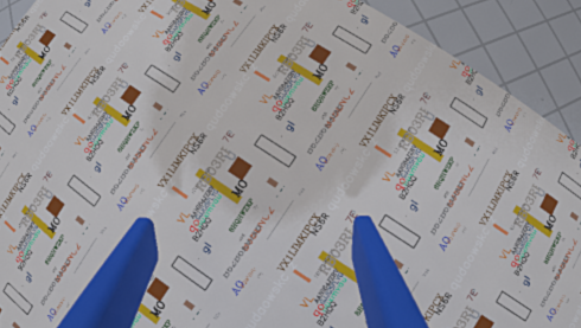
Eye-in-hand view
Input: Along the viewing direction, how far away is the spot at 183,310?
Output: 16.9 cm
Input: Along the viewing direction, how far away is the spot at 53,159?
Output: 18.2 cm
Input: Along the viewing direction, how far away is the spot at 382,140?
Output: 18.0 cm
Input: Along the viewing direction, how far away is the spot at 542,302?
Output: 16.5 cm
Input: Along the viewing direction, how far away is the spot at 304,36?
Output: 18.9 cm
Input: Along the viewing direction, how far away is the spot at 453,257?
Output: 17.0 cm
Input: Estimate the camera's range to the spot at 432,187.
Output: 17.5 cm
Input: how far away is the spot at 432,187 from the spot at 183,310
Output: 10.6 cm
